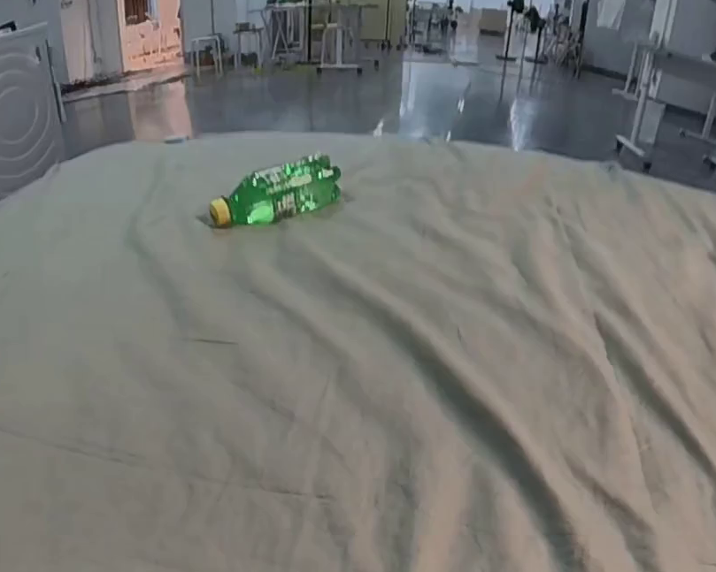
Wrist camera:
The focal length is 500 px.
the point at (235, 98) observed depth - 417.5 centimetres.
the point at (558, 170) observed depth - 78.1 centimetres.
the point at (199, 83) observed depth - 509.7 centimetres.
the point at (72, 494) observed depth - 25.6 centimetres.
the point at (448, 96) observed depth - 404.9 centimetres.
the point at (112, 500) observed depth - 25.4 centimetres.
